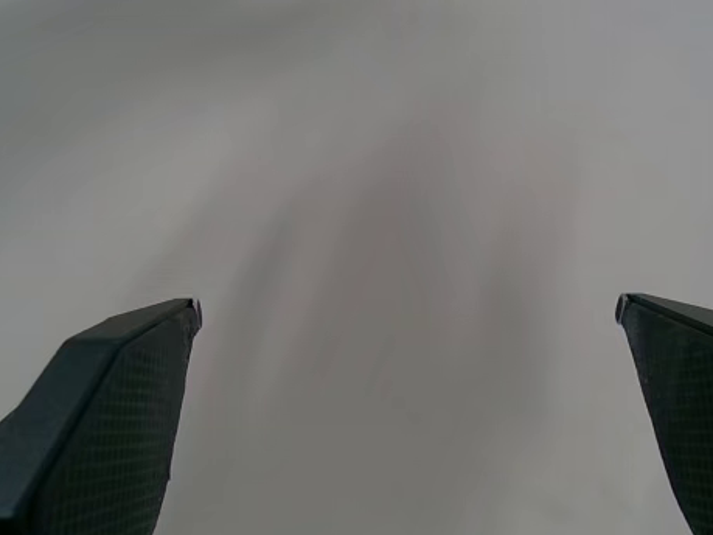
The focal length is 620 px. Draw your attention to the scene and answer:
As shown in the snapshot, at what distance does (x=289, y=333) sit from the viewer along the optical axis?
7.58 inches

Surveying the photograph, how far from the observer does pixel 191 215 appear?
8.64 inches

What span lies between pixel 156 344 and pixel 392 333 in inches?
4.66

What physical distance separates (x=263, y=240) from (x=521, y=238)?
93 millimetres

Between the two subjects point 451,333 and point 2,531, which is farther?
point 451,333

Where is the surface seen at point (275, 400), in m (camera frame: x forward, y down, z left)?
(0.175, 0.038, 0.023)

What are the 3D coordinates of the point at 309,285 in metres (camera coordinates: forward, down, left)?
(0.205, 0.006, 0.015)

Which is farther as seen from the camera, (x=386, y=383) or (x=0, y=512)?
(x=386, y=383)

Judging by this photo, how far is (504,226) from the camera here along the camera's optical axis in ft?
0.74

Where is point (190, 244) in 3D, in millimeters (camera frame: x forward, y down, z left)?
(211, -8, 56)

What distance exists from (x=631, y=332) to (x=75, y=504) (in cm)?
8.4

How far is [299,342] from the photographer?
0.19 meters

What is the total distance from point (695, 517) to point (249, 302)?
5.78 inches

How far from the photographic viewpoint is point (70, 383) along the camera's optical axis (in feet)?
0.22

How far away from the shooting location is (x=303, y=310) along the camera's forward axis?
199mm

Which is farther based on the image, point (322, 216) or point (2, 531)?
point (322, 216)

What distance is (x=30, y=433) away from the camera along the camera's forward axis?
0.06 metres

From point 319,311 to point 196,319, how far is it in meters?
0.09

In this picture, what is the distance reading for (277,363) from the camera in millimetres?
185

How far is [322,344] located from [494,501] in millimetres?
68

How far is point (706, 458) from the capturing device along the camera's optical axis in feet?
0.24
